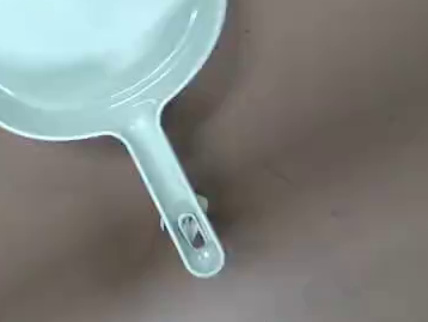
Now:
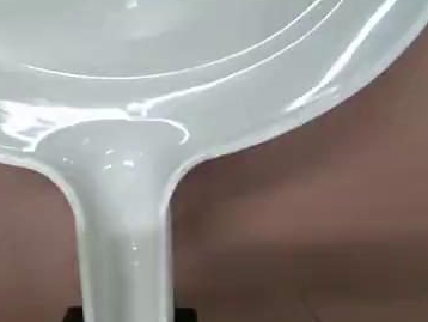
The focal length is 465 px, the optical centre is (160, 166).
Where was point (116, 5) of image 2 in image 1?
[116, 57]
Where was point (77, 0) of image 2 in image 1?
[98, 61]
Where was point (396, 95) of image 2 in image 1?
[261, 46]
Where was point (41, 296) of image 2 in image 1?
[130, 217]
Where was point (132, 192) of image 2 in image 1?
[154, 128]
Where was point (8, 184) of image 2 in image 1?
[95, 162]
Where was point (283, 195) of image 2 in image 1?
[230, 115]
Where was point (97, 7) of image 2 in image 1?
[108, 61]
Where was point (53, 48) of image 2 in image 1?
[95, 86]
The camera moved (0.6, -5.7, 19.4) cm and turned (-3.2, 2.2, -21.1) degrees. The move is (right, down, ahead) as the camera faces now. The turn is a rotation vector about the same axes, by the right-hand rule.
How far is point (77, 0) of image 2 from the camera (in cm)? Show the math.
In image 1: (98, 61)
Lens distortion: small
Corrected for the turn = (98, 61) rotated by (3.2, -2.2, 21.1) degrees = (127, 14)
Disparity in x = 127 − 77 = 50 px
Pixels from centre = 127 − 160 = -33 px
Depth = (focal length × move right − pixels from centre × move ahead) ÷ disparity = (465 × 0.6 − (-33) × 19.4) ÷ 50 = (279 − (-640.2)) ÷ 50 = 919.2 ÷ 50 = 18.4 cm
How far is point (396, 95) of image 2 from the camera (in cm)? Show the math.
In image 1: (261, 46)
Lens distortion: small
Corrected for the turn = (261, 46) rotated by (3.2, -2.2, 21.1) degrees = (285, 61)
Disparity in x = 285 − 396 = -111 px
Pixels from centre = 285 − 160 = 125 px
Depth = (focal length × move right − pixels from centre × move ahead) ÷ disparity = (465 × 0.6 − 125 × 19.4) ÷ (-111) = (279 − 2425) ÷ (-111) = -2146 ÷ (-111) = 19.3 cm
